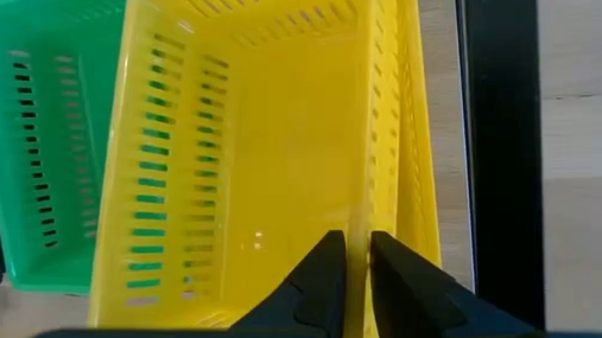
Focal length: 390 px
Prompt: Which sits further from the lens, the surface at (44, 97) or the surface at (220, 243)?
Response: The surface at (44, 97).

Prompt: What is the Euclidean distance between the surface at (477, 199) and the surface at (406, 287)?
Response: 0.174 meters.

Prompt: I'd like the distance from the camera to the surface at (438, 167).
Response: 0.226 meters.

